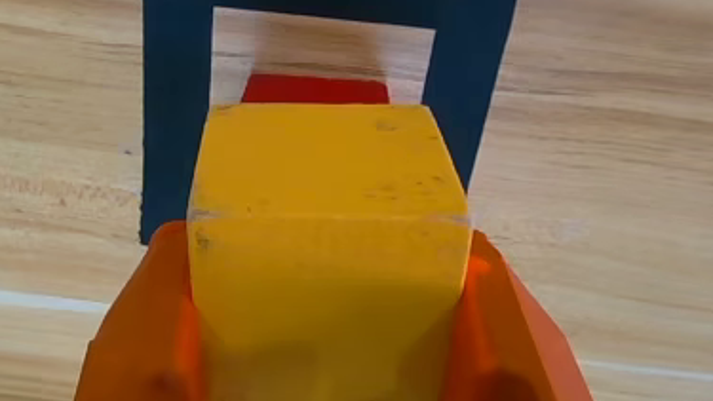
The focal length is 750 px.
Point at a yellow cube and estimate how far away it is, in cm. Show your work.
Position in the image: (329, 227)
Edges: (191, 255), (466, 255)
Size in pixels = 466 − 191 = 275 px
Actual size ≈ 4.3 cm
Depth = focal length × actual size ÷ size in pixels = 750 × 4.3 ÷ 275 = 11.7 cm
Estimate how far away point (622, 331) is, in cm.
25.5
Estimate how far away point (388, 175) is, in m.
0.122
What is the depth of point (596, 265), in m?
0.243
